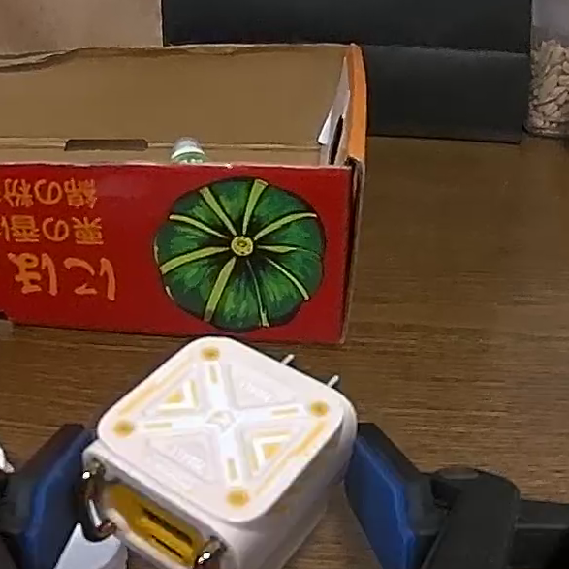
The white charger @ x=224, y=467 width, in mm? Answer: 43 mm
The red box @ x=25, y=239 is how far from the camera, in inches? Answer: 10.3 in
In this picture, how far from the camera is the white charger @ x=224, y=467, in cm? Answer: 11.8 cm
